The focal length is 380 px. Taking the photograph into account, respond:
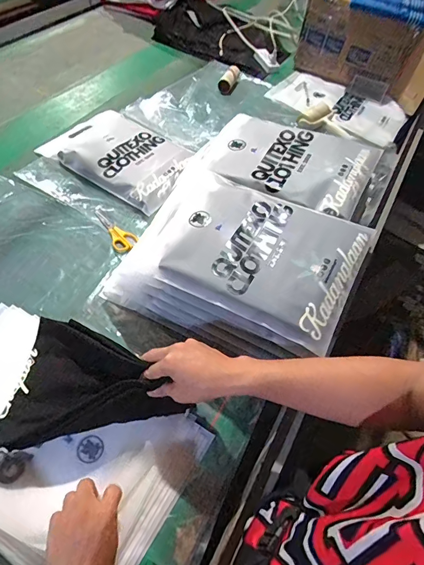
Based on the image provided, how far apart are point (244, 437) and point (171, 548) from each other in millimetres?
175

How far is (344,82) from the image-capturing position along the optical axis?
4.145 ft

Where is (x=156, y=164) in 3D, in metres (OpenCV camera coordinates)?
(-0.127, -0.273, 0.879)

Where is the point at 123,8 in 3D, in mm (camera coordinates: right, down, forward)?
(-331, -1024, 1421)

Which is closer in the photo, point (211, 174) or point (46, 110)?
point (211, 174)

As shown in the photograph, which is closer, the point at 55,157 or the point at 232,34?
the point at 55,157

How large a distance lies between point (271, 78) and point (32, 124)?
0.756 meters

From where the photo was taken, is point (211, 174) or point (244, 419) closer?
point (244, 419)

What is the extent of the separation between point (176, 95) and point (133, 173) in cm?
39.9

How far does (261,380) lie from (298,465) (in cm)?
13.4

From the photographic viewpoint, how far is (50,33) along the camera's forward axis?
1336 millimetres

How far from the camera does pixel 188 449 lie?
561 millimetres

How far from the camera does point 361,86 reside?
1252 mm

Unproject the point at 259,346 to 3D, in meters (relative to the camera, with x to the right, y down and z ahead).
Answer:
(0.072, 0.098, 0.581)

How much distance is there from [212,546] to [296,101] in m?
1.171

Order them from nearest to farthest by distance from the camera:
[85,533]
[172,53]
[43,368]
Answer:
[85,533], [43,368], [172,53]

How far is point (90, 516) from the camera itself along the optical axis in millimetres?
434

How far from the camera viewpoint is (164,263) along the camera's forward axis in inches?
23.47

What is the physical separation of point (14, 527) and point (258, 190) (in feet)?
2.000

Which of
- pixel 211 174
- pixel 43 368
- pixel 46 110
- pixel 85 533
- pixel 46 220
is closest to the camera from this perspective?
pixel 85 533

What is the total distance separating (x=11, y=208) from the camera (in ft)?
2.632

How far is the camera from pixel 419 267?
216.0 cm

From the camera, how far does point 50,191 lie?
0.843 metres
